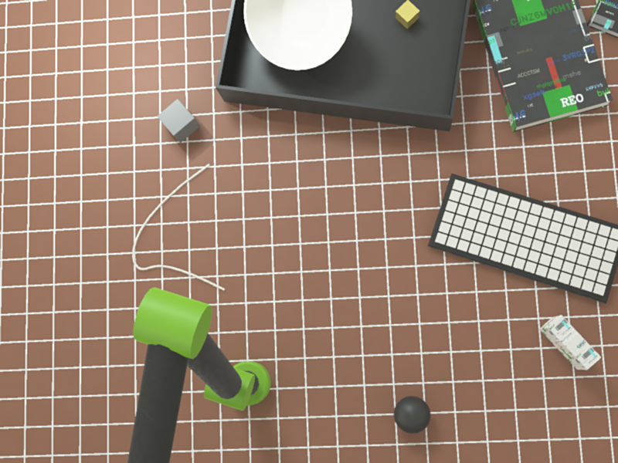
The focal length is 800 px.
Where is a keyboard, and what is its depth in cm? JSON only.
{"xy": [527, 238], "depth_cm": 132.4}
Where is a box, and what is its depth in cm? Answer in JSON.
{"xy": [570, 343], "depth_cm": 123.8}
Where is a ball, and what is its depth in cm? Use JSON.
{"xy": [412, 414], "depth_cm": 125.6}
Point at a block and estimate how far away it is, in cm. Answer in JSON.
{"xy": [407, 14], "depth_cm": 138.8}
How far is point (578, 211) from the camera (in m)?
1.34
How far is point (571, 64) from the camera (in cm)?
134.9
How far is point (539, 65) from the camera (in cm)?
135.3
